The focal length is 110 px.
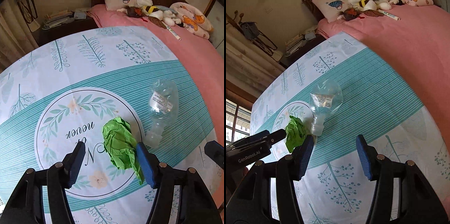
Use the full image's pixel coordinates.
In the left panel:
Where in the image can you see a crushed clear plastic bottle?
[160,110]

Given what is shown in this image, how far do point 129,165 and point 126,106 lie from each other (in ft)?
0.357

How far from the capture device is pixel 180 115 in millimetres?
207

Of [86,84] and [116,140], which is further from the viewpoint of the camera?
[86,84]

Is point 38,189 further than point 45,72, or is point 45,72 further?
point 45,72

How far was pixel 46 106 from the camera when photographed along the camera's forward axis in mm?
189

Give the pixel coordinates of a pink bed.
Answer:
[209, 72]

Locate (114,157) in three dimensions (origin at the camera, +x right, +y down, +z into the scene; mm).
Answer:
(3, 61, 134)

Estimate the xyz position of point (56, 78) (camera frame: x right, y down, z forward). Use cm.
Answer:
(-12.5, -7.8, 21.1)

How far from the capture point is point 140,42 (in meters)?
0.276

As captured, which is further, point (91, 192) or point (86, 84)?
point (86, 84)

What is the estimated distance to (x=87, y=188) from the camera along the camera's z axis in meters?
0.149

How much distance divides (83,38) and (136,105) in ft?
0.864

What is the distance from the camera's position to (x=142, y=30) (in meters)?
0.308

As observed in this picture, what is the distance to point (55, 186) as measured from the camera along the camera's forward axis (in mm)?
48

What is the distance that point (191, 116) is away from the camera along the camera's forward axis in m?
0.210

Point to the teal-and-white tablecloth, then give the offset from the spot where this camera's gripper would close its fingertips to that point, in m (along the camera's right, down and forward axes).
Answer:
[36, 72], offset (-0.196, -0.151, 0.086)

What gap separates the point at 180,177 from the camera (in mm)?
58

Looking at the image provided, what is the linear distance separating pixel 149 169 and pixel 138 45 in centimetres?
31.8

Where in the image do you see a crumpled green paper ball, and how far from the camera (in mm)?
(121, 146), 135 mm

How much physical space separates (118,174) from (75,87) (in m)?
0.186
